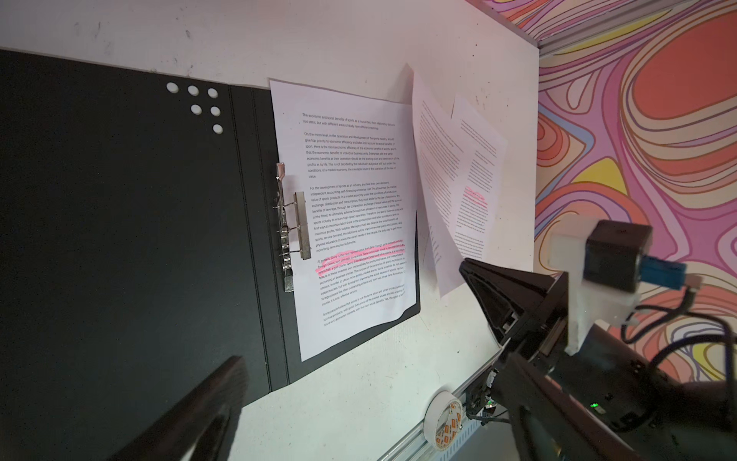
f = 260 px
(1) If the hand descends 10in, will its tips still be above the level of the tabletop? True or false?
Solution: False.
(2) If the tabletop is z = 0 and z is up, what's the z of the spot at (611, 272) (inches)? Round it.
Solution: About 10in.
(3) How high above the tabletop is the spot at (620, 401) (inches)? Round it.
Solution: About 10in.
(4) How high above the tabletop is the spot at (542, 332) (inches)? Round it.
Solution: About 8in.
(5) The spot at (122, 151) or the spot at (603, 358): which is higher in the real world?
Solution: The spot at (603, 358).
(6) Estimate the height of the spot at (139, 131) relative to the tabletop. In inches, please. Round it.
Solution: About 0in.
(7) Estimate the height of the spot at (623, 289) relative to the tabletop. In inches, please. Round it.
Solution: About 10in.
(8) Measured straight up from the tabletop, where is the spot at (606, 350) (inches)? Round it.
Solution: About 10in.
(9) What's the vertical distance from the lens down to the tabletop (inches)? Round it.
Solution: About 11in.
